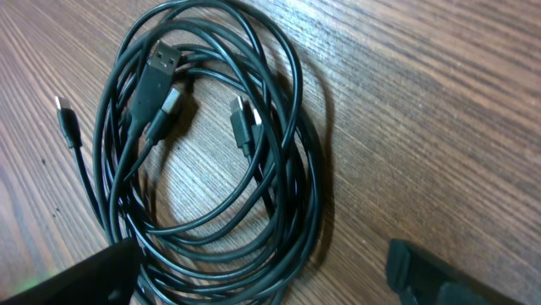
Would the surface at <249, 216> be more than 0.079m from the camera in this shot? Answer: yep
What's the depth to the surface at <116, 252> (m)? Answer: 0.080
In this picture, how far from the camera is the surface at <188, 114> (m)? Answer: 0.144
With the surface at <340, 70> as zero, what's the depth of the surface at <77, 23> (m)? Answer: 0.085
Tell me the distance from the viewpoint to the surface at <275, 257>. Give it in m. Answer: 0.114
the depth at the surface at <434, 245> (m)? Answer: 0.093
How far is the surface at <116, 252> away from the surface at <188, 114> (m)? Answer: 0.081
